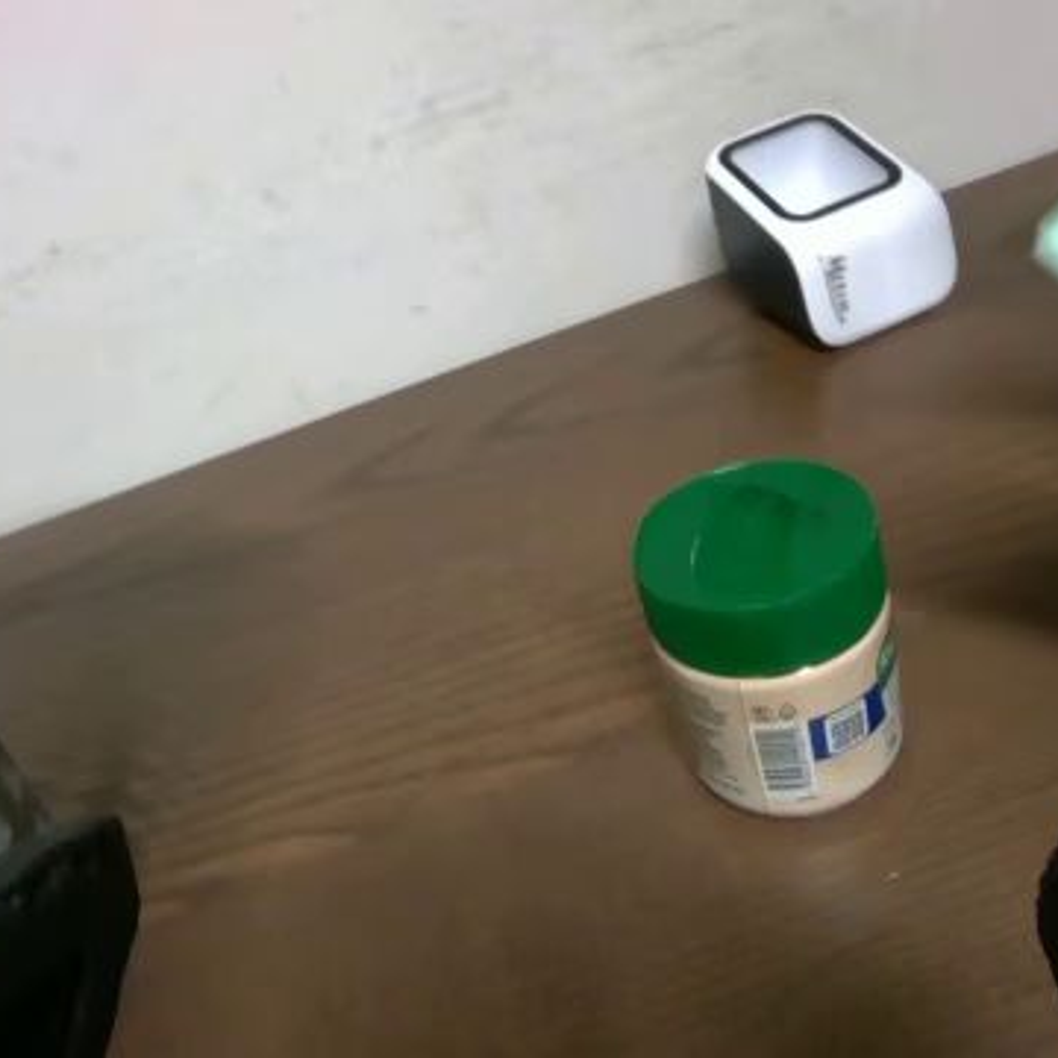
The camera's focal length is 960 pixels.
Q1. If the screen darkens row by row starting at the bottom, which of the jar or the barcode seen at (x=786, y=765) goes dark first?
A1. the barcode

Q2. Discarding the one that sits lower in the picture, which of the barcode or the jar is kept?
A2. the jar

